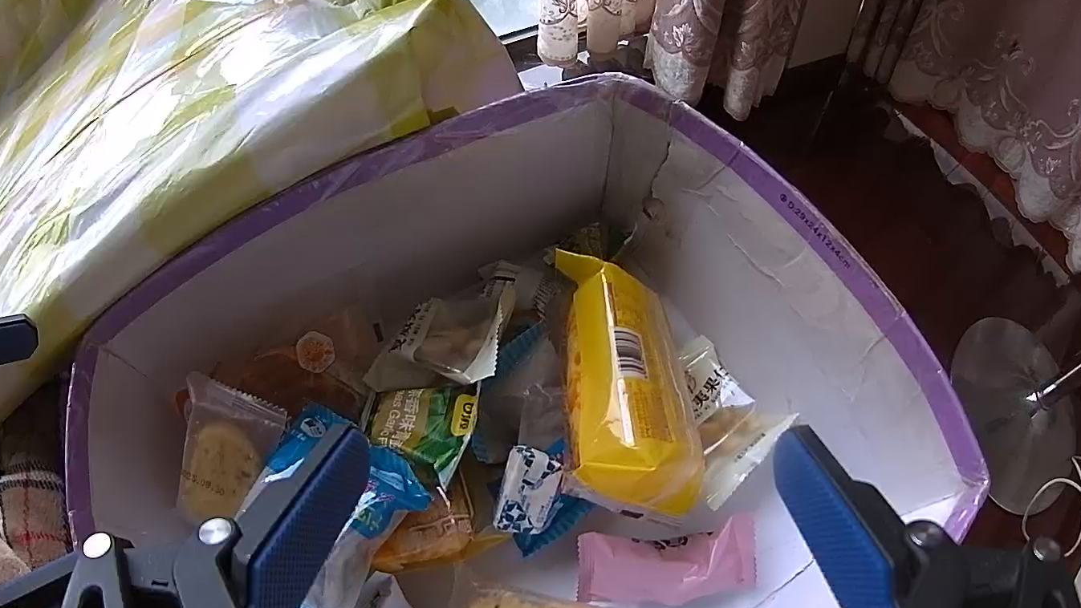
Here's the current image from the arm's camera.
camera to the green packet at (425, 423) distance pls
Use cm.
19.5 centimetres.
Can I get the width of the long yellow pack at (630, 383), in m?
0.050 metres.
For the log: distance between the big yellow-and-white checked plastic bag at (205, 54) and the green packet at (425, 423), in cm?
25.8 centimetres.
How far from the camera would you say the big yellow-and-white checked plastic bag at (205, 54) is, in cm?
21.3 centimetres.
